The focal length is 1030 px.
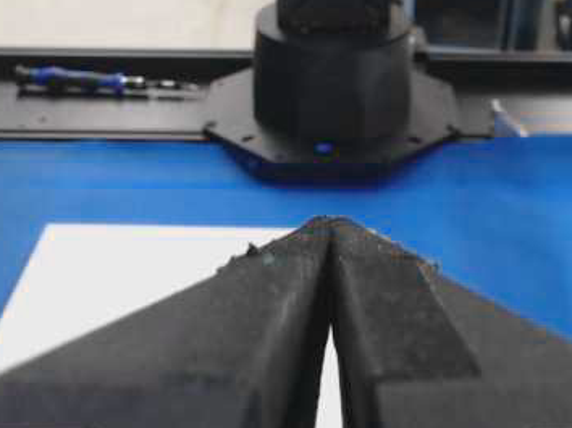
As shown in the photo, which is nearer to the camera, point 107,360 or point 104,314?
point 107,360

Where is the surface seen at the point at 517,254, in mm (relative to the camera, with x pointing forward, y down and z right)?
(660, 26, 150)

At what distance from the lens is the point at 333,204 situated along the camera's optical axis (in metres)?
0.72

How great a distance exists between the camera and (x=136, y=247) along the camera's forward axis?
659mm

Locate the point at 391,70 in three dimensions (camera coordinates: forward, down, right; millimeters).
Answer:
(762, -107, 79)

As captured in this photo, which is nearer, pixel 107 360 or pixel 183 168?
pixel 107 360

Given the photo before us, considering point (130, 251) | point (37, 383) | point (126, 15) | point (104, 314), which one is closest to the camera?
point (37, 383)

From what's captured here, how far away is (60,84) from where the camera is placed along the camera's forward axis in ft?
2.94

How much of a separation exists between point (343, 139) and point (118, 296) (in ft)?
0.78

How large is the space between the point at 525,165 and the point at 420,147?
0.260 ft

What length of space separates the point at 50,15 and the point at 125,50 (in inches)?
80.32

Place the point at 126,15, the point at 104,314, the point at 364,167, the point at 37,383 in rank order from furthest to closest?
the point at 126,15
the point at 364,167
the point at 104,314
the point at 37,383

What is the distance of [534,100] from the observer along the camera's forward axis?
866 millimetres

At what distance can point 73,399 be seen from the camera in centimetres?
6.4

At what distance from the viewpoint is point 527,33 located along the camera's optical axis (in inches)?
78.39

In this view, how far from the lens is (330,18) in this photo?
2.433 ft

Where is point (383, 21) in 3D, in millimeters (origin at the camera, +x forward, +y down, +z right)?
(747, -140, 71)

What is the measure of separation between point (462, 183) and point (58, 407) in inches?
27.25

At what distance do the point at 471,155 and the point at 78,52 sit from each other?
14.87 inches

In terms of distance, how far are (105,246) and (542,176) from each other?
0.64 metres

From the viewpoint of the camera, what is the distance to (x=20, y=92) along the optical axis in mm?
883

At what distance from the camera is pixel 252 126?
793 mm
